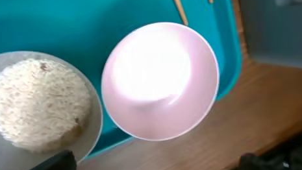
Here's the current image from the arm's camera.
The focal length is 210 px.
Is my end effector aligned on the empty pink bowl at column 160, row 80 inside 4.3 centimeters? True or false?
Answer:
true
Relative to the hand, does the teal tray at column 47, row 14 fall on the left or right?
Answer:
left
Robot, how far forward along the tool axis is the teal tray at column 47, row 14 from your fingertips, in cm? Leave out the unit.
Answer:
14.5
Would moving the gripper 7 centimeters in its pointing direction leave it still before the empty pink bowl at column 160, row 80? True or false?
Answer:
true
